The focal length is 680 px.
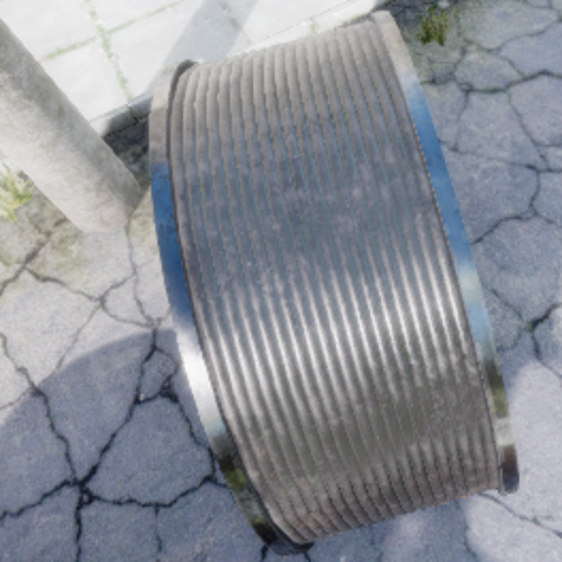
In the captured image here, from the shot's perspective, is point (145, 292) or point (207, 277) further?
point (145, 292)

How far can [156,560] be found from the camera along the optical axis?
384 cm

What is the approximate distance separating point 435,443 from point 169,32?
4.45 meters

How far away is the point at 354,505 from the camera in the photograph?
7.90 ft

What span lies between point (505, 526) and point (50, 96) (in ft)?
10.8

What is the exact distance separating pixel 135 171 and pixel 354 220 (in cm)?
327

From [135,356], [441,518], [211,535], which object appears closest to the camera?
[441,518]

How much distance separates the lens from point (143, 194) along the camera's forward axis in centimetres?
491

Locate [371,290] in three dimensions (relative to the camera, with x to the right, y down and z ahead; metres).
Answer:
(0.28, 0.02, 2.03)

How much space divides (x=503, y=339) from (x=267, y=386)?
210 centimetres

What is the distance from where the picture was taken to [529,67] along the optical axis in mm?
4530

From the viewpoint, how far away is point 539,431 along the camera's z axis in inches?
139

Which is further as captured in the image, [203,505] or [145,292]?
[145,292]

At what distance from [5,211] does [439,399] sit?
375 cm

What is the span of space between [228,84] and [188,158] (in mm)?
383

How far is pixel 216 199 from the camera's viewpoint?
216 cm

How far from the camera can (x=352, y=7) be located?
504cm

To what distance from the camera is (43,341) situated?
460cm

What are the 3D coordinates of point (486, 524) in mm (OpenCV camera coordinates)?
(1037, 1190, 3436)

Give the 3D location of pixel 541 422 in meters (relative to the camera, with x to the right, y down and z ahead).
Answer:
(1.39, 0.74, 3.55)

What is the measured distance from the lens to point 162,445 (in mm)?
4091

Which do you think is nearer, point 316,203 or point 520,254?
point 316,203

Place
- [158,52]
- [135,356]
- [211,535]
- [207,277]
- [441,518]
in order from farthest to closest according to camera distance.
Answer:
1. [158,52]
2. [135,356]
3. [211,535]
4. [441,518]
5. [207,277]
